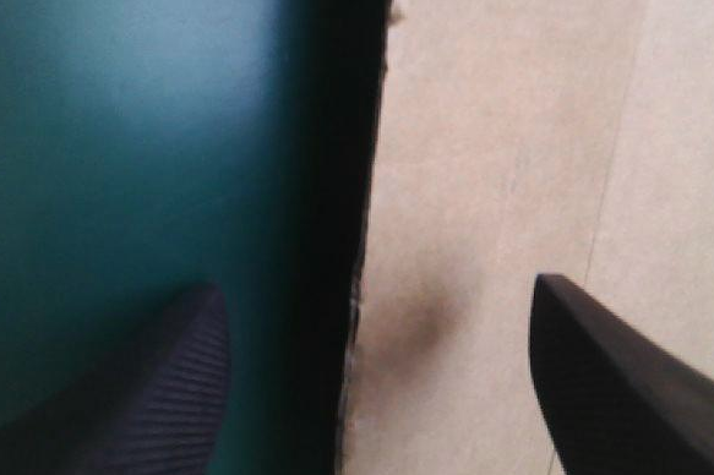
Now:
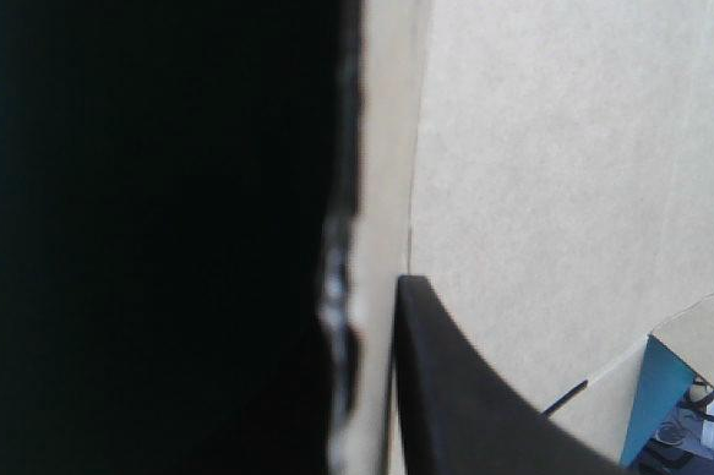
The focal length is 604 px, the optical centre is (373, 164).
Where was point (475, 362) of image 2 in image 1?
on the gripper
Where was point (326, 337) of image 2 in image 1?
on the gripper
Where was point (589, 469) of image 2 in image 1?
on the gripper
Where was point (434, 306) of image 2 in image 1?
on the gripper
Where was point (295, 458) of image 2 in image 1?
on the gripper
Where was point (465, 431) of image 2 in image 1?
on the gripper
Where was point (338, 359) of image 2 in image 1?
on the gripper
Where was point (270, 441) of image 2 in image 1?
on the gripper
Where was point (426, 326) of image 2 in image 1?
on the gripper
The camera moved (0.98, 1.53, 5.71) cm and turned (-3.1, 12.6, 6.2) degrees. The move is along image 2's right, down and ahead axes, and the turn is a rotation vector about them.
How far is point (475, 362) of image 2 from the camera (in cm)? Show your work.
Same point in image 1: it moves with the camera, so can't triangulate
Depth ~ 8.5 cm
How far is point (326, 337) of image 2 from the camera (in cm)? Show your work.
Same point in image 1: it moves with the camera, so can't triangulate
Depth ~ 9.2 cm
